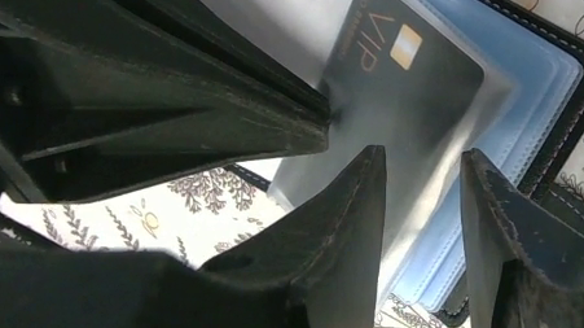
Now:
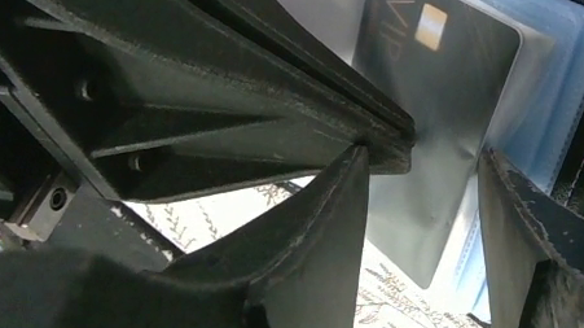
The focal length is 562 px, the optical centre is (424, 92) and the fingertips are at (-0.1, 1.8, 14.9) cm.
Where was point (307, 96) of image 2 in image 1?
[236, 87]
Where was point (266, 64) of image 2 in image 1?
[195, 59]
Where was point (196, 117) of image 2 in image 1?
[126, 115]
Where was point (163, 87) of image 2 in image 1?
[93, 88]
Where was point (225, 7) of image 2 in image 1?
[156, 7]
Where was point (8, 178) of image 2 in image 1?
out of view
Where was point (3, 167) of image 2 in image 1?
out of view
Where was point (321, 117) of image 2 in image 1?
[250, 105]
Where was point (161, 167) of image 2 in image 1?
[87, 167]
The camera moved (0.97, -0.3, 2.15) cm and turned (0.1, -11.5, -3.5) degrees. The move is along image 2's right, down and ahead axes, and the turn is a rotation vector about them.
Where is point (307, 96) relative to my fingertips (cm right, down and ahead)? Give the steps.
Match in image 1: (236, 87)
Lens distortion: small
Without the rotation = (236, 87) rotated by (-0.1, 11.5, 3.5) degrees = (356, 81)
Parallax in x = 356 - 307 = 49 px
Pixels from centre = 356 - 424 = -68 px
Depth = (focal length × move right - pixels from centre × move ahead) / parallax = (562 × 0.97 - (-68) × 2.15) / 49 = (545.14 - (-146.2)) / 49 = 691.34 / 49 = 14.1 cm
Right of the camera = (x - centre x) × depth / focal length = (307 - 424) × 14.1 / 562 = -2.9 cm
Down from the camera = (y - centre y) × depth / focal length = (96 - 92) × 14.1 / 562 = 0.1 cm
From the fingertips = (right, down, depth) - fingertips = (-2.9, 0.1, 14.1) - (-0.1, 1.8, 14.9) = (-2.8, -1.7, -0.8) cm
Is that point where the fingertips would close? maybe
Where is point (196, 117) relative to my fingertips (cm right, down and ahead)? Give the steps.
Match in image 1: (126, 115)
Lens distortion: small
Without the rotation = (126, 115) rotated by (-0.1, 11.5, 3.5) degrees = (257, 101)
Parallax in x = 257 - 196 = 61 px
Pixels from centre = 257 - 424 = -167 px
Depth = (focal length × move right - pixels from centre × move ahead) / parallax = (562 × 0.97 - (-167) × 2.15) / 61 = (545.14 - (-359.05)) / 61 = 904.19 / 61 = 14.8 cm
Right of the camera = (x - centre x) × depth / focal length = (196 - 424) × 14.8 / 562 = -6.0 cm
Down from the camera = (y - centre y) × depth / focal length = (117 - 92) × 14.8 / 562 = 0.7 cm
From the fingertips = (right, down, depth) - fingertips = (-6.0, 0.7, 14.8) - (-0.1, 1.8, 14.9) = (-5.9, -1.1, -0.1) cm
Is that point where the fingertips would close? no
